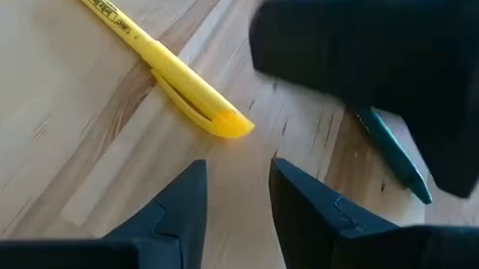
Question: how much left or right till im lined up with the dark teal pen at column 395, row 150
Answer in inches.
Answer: Right by 3.0 in.

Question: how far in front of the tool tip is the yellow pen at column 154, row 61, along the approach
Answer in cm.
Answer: About 5.0 cm.

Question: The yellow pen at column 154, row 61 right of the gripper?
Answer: No.

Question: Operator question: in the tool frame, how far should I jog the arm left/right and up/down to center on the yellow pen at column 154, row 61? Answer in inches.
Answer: Left by 1.4 in / up by 1.2 in.

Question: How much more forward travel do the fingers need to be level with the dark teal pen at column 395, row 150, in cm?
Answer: About 3.3 cm.

